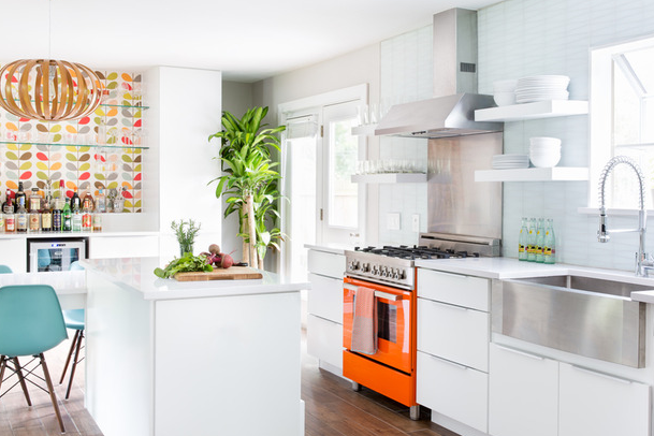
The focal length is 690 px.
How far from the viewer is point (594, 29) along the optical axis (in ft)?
12.1

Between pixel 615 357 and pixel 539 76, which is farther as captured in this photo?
pixel 539 76

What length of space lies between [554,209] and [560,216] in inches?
2.1

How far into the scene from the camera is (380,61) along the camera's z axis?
5.49 metres

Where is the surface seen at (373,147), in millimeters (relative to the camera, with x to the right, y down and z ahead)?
(378, -575, 5624)

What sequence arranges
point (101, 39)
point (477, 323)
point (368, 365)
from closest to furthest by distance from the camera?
point (477, 323) → point (368, 365) → point (101, 39)

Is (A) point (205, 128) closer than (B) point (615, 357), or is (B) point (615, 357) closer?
(B) point (615, 357)

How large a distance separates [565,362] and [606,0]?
193 centimetres

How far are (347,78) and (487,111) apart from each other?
225 centimetres

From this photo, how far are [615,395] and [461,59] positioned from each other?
7.95ft

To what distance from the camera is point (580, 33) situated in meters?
3.76

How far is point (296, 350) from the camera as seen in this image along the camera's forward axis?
9.95ft

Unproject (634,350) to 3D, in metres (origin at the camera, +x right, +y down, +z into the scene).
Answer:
(1.21, 0.52, 2.71)

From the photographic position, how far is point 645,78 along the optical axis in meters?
3.59

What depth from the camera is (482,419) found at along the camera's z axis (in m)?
3.50

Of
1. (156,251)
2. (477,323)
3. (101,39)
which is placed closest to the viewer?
(477,323)

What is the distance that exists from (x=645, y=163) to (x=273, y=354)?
86.0 inches

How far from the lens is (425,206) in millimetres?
4991

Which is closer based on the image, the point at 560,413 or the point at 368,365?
the point at 560,413

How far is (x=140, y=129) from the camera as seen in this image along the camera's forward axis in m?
7.09

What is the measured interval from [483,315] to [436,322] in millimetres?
388

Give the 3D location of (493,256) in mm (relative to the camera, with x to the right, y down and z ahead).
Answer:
(1031, 235, 4271)

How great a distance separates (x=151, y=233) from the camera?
6.57m
